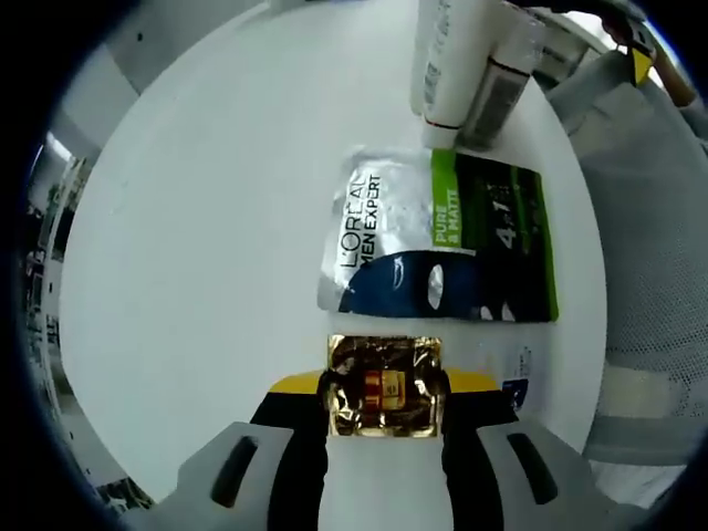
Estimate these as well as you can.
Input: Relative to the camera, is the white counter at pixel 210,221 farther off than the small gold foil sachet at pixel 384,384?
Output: Yes.
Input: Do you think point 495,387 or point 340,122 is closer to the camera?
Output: point 495,387
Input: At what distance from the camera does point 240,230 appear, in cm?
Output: 14.4
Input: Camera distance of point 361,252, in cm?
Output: 13.8
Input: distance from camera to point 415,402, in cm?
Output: 11.8
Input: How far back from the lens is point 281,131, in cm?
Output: 16.4
